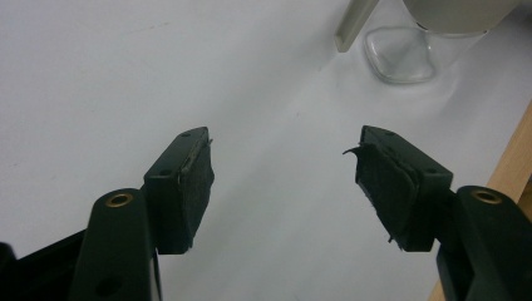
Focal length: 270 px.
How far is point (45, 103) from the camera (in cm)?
22.7
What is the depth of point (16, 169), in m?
0.205
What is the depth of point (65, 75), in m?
0.237
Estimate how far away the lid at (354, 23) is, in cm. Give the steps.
Real span ≈ 1.9 cm
Edge pixels: (343, 16), (361, 28)
Apparent span = √((361 - 343)² + (28 - 16)²) = 22 px
Distance = focal length · real span / apparent span = 270 · 1.9 / 22 = 23.3 cm
